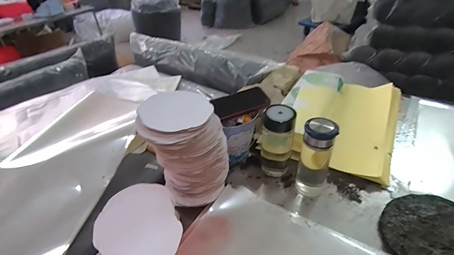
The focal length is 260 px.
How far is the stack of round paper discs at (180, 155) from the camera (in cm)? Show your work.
Opposite edges: (157, 93), (213, 200)
Actual size parallel to the image plane ≈ 26.4 cm
Size in the image = √((213 - 157)² + (200 - 93)²) = 121 px
Depth = focal length · actual size / size in the image = 260 · 26.4 / 121 = 56.7 cm
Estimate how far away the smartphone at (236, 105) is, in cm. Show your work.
Opposite edges: (214, 112), (267, 96)
Actual size parallel to the image plane ≈ 15.1 cm
Size in the image = √((267 - 214)² + (112 - 96)²) = 55 px
Depth = focal length · actual size / size in the image = 260 · 15.1 / 55 = 71.4 cm
